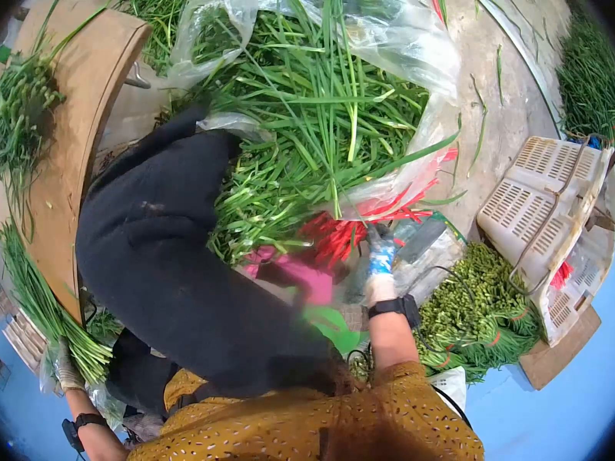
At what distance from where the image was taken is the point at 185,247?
8.46 inches

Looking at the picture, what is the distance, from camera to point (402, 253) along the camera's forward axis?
2.165 feet

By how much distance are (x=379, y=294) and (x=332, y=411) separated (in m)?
0.307

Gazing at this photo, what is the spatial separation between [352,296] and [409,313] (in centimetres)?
32.8

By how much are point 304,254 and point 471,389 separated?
39.69 inches

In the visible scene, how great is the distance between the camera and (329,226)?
62.1 centimetres

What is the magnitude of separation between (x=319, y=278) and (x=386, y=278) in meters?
0.239

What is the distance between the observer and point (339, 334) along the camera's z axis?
0.443m

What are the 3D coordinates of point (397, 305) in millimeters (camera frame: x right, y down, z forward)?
(163, 136, 393)

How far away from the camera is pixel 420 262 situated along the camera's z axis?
678mm

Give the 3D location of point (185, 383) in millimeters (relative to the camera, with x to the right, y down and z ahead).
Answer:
(-171, 216, 248)

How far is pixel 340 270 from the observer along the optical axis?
0.674 metres

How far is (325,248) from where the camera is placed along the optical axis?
642mm

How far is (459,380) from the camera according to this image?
1.800ft

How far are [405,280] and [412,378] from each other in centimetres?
52.3

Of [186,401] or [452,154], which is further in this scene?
[452,154]

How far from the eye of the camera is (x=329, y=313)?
45.6 centimetres

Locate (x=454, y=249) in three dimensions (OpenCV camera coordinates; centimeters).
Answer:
(46.6, 6.1, 64.7)

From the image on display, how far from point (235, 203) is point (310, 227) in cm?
27.9

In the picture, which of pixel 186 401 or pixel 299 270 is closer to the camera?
pixel 186 401
